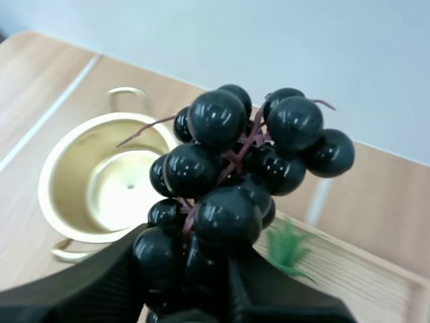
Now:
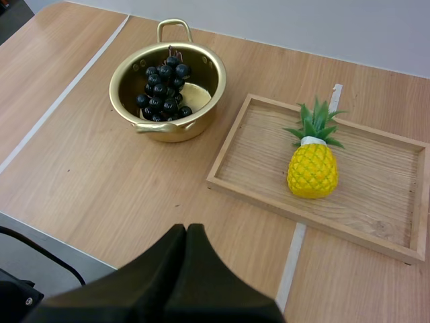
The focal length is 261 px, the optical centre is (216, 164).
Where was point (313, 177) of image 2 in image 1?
out of view
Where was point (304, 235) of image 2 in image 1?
out of view
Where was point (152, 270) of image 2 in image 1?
on the gripper
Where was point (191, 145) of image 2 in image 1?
hidden
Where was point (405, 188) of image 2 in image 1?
out of view
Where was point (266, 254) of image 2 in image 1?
out of view
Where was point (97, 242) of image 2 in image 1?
out of view
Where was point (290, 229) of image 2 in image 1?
out of view
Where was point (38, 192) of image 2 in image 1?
out of view
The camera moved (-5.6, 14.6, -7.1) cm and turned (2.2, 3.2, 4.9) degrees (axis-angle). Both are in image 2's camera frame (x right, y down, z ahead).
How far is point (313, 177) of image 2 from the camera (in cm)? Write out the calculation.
Match in image 1: out of view, so can't triangulate
Estimated depth ≈ 28.8 cm
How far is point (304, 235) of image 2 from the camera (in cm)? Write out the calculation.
Match in image 1: out of view, so can't triangulate
Estimated depth ≈ 32.1 cm
